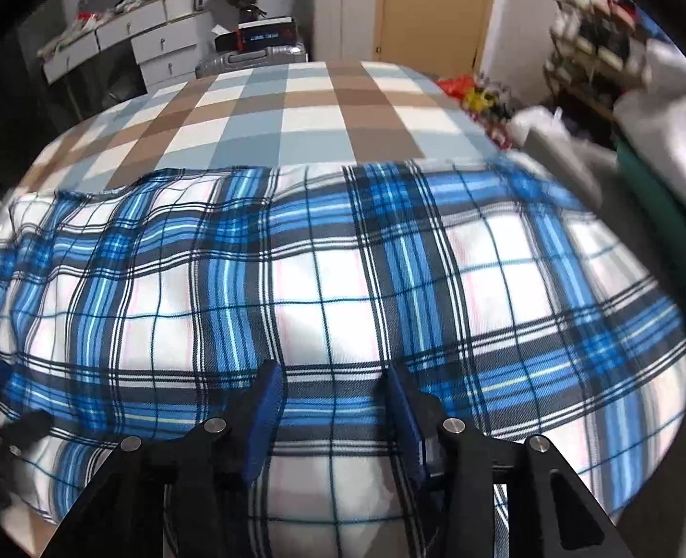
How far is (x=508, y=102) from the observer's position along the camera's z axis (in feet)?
3.975

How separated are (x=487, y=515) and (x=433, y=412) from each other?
4.3 cm

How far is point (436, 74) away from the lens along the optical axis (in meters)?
1.590

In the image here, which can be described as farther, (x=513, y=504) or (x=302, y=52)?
(x=302, y=52)

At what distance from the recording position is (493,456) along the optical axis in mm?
65

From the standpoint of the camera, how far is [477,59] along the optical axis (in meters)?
1.464

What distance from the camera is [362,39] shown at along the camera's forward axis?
0.985 meters

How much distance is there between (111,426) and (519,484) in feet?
0.565

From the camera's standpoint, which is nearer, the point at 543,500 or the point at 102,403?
the point at 543,500

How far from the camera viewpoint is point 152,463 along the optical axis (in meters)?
0.057

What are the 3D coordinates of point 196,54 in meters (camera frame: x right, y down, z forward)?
(-0.642, -1.012, 0.916)

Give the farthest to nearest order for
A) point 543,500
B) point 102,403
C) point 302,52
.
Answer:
point 302,52 > point 102,403 > point 543,500

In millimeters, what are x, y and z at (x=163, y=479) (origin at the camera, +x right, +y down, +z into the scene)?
(-51, 56, 58)

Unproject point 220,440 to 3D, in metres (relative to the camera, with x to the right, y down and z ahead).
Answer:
(-0.034, 0.045, 0.069)

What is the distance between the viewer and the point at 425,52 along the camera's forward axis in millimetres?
1441

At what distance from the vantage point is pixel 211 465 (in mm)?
59

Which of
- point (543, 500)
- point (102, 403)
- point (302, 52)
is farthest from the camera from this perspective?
point (302, 52)

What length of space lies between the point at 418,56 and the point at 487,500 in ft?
6.910

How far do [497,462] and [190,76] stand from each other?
1.550 m

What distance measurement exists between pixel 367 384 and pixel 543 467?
0.078 meters

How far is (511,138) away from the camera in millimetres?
855

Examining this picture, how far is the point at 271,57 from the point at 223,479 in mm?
1223
